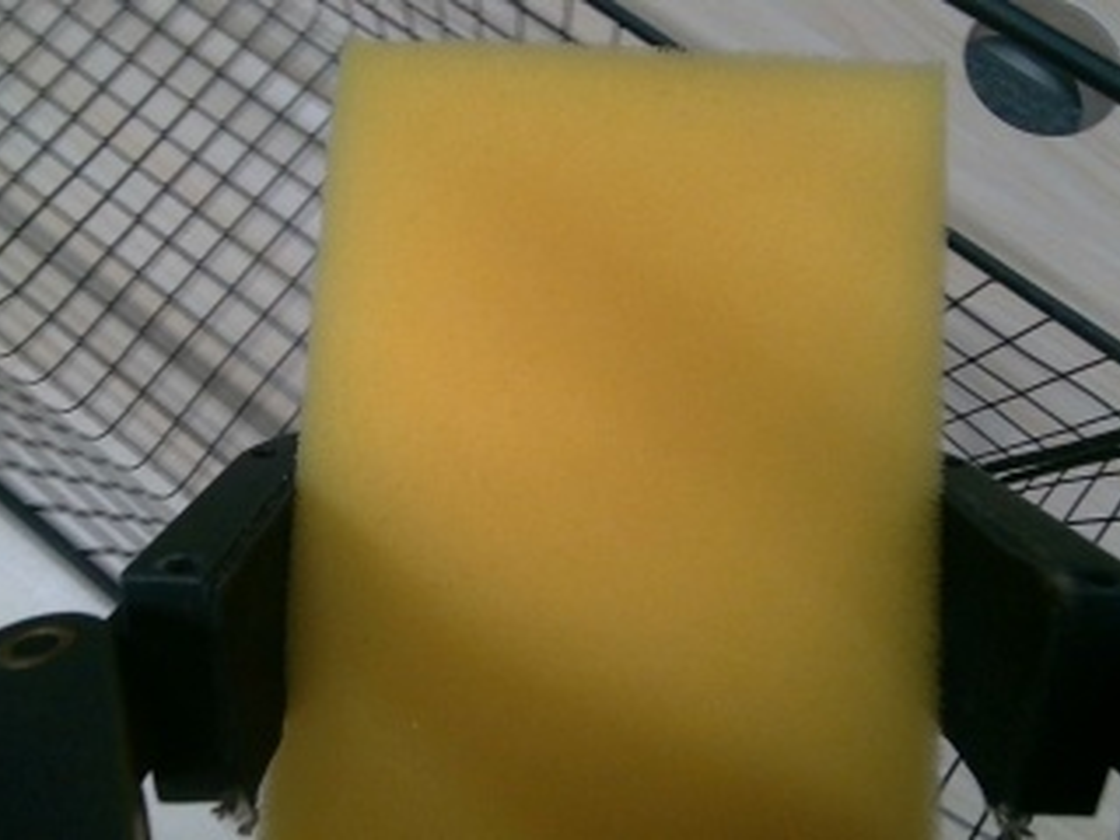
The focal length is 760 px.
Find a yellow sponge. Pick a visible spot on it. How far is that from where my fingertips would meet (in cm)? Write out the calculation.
Where the fingertips would meet: at (576, 463), depth ≈ 11.2 cm
Yellow sponge: at (614, 621), depth ≈ 6.9 cm
Forward = object depth - fingertip depth = 6.9 - 11.2 = -4.3 cm
Right of the fingertips ≈ 0.0 cm
Down from the fingertips ≈ 1.2 cm
Total distance = sqrt(forward^2 + right^2 + down^2) = sqrt((-4.3)^2 + 0.0^2 + 1.2^2) = 4.5 cm
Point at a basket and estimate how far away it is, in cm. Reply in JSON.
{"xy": [50, 159], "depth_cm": 23.1}
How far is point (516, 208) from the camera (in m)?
0.072
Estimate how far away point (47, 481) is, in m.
0.215
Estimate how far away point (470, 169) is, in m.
0.072
